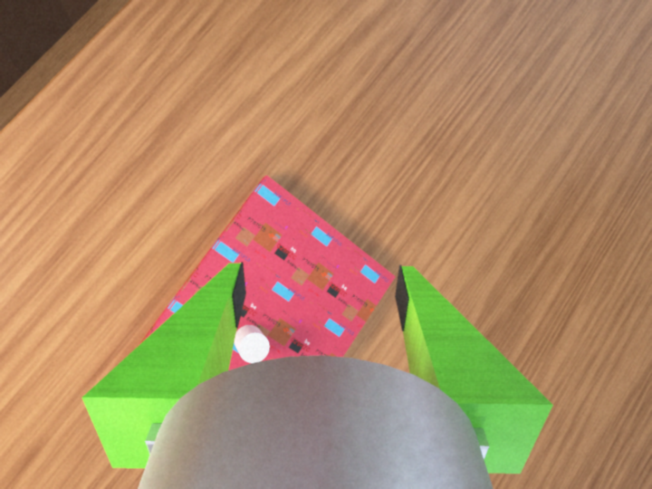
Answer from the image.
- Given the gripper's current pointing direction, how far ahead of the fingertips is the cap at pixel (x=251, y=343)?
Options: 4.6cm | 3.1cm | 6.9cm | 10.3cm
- 10.3cm
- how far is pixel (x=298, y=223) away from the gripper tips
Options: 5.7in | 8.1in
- 8.1in
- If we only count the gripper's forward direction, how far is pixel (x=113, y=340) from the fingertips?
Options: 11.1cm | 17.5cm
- 11.1cm
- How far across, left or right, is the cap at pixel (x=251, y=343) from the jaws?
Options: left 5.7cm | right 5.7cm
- left 5.7cm
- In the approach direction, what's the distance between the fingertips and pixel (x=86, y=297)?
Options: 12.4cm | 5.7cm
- 12.4cm
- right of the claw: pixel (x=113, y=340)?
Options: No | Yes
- No
